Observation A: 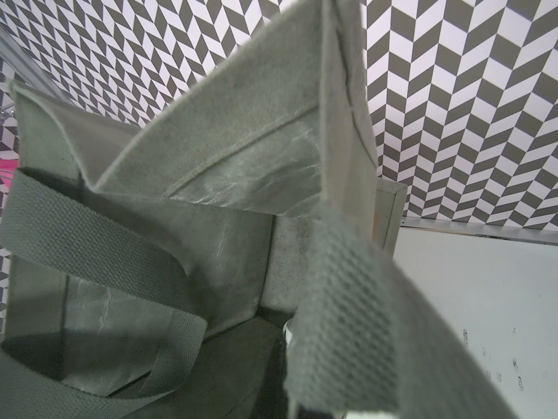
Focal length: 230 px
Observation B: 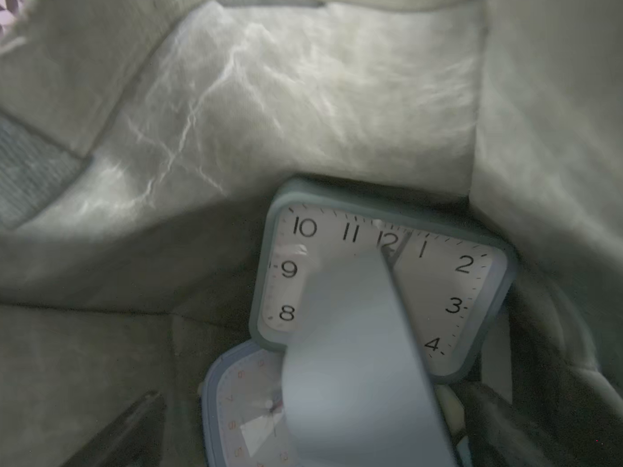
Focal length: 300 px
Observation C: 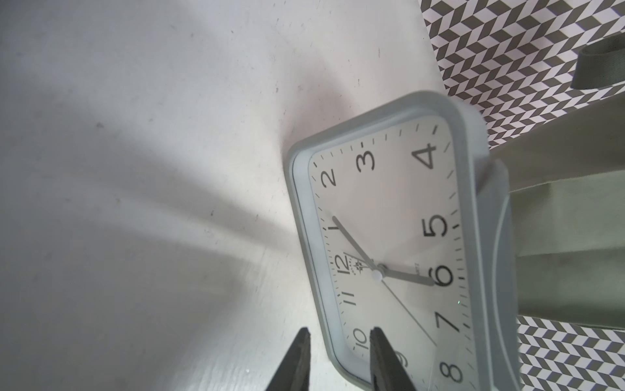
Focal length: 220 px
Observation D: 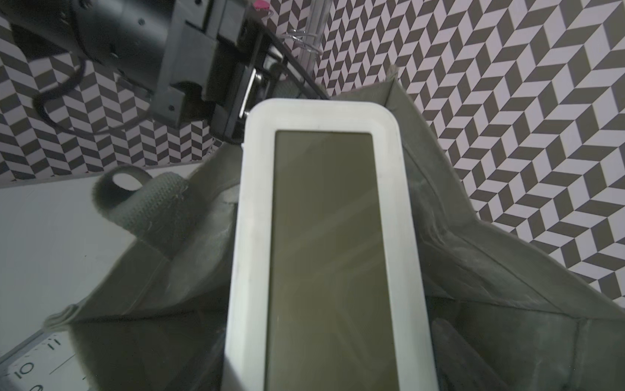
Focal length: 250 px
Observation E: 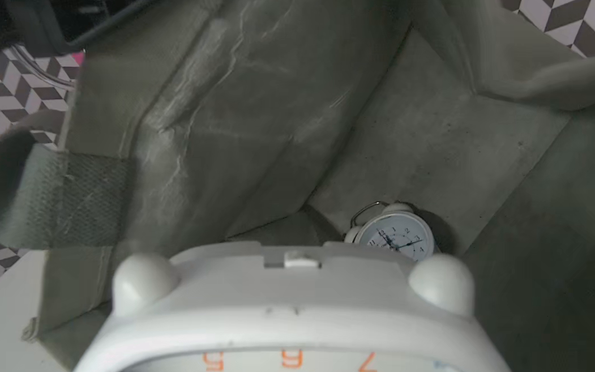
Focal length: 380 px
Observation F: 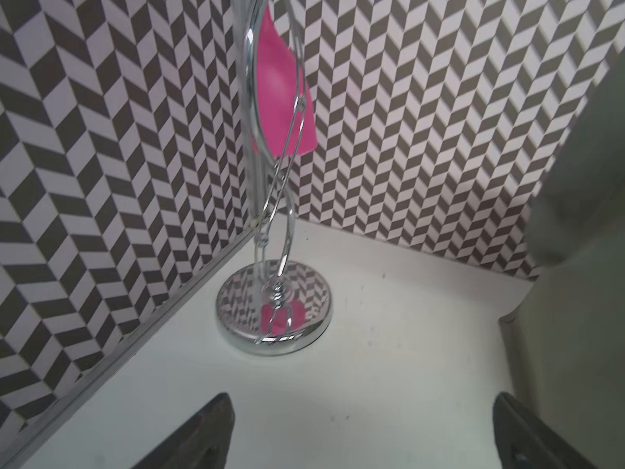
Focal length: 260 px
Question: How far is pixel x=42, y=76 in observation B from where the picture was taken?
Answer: Approximately 2.5 inches.

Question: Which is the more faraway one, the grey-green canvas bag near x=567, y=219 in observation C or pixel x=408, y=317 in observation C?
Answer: The grey-green canvas bag near x=567, y=219 in observation C.

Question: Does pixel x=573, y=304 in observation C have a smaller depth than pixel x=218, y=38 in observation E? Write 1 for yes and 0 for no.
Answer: 0

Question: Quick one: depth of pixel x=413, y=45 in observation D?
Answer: Approximately 16.4 inches.

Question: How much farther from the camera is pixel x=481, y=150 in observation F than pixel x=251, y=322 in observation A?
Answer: 6.4 inches.

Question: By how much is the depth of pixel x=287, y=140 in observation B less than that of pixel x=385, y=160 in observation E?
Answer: 10.6 inches.

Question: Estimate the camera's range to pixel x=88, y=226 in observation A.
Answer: Approximately 4.3 inches.

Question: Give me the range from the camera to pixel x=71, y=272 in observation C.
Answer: Approximately 2.7 inches.

